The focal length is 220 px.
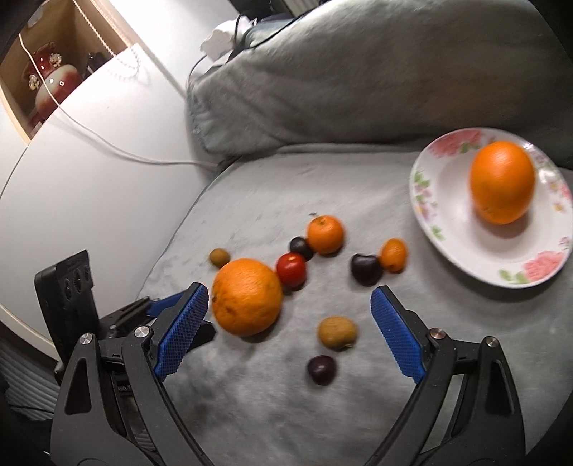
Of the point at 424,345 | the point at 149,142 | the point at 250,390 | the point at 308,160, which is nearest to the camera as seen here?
the point at 424,345

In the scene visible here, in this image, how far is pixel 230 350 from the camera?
19.3 cm

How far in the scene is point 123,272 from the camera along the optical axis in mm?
341

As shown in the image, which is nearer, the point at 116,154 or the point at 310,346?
the point at 310,346

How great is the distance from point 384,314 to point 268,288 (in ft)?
0.344

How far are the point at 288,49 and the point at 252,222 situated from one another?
23.4 cm

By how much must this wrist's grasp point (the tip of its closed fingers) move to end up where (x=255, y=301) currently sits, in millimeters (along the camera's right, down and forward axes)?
(-27, 23, 37)

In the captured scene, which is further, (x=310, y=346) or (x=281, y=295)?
(x=281, y=295)

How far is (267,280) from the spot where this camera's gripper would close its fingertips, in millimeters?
54

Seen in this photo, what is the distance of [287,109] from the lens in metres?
0.288

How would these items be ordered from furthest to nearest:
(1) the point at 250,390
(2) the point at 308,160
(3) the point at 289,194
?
(2) the point at 308,160 → (3) the point at 289,194 → (1) the point at 250,390

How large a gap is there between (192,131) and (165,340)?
0.467m

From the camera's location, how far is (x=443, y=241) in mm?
132

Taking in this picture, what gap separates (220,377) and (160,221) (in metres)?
0.340

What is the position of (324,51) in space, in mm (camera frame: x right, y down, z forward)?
(40, -188, 179)

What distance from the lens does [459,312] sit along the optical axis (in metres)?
0.117

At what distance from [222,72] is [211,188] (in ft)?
0.792

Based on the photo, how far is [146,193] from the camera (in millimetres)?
371

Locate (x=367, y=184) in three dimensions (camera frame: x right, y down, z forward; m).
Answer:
(0.092, -0.049, 0.241)

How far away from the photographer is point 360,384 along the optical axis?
12.3 cm

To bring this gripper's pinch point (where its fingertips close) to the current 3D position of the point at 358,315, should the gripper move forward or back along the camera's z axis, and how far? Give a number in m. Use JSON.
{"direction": "forward", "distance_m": 0.032}

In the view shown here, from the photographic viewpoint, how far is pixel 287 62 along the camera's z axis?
0.701ft

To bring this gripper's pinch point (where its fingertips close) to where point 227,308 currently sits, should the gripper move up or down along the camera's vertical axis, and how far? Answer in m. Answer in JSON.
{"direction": "down", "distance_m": 0.031}

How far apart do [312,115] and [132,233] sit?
0.387 meters

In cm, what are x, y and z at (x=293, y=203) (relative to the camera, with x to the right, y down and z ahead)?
(0.7, -3.0, 28.6)

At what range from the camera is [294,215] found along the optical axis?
27.2 centimetres
